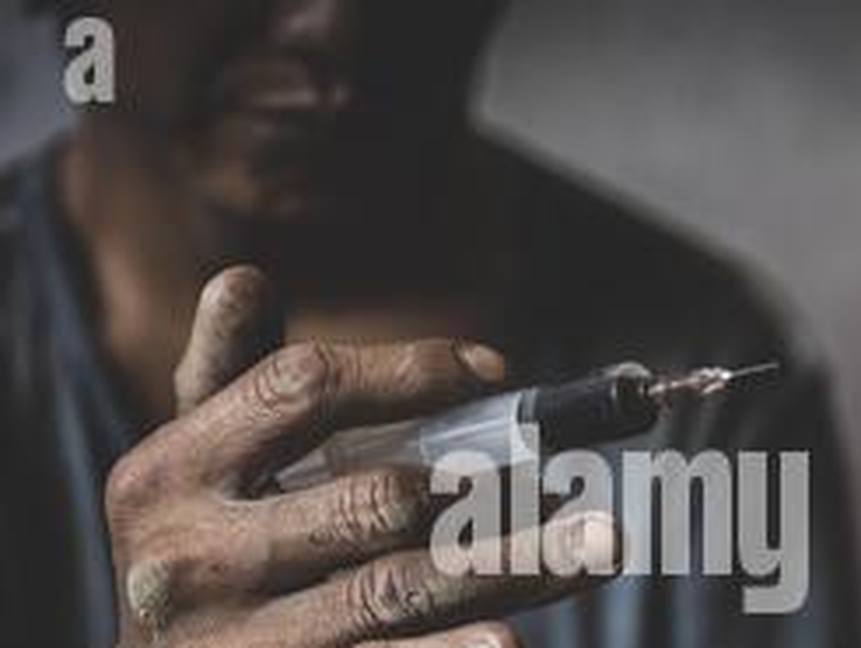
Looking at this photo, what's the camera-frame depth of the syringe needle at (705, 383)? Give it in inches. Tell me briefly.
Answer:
26.9 inches, roughly.
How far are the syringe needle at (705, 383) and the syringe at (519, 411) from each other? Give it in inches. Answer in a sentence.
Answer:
That's roughly 1.9 inches.
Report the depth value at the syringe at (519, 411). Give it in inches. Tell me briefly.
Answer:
Maybe 27.7 inches.
